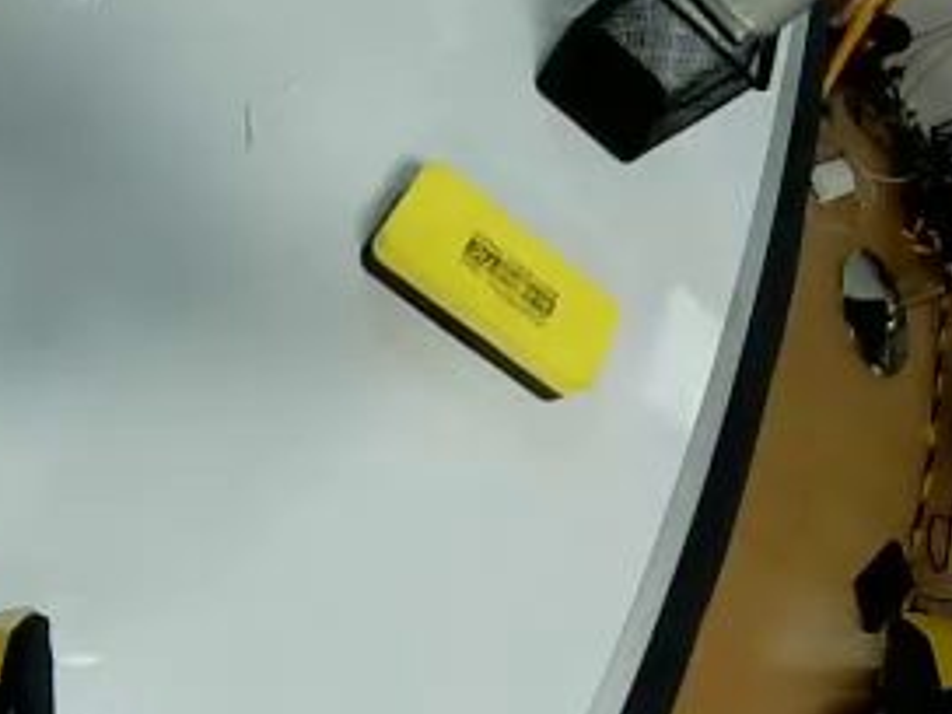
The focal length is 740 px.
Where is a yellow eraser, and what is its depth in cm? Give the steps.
Location: (446, 243)
Edge pixels: (396, 207), (601, 365)
Size in the image = √((601 - 396)² + (365 - 207)²) = 259 px
Actual size ≈ 10.8 cm
Distance = focal length × actual size / size in the image = 740 × 10.8 / 259 = 30.9 cm
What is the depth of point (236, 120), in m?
0.29
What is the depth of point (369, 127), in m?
0.32
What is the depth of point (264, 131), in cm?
29.4
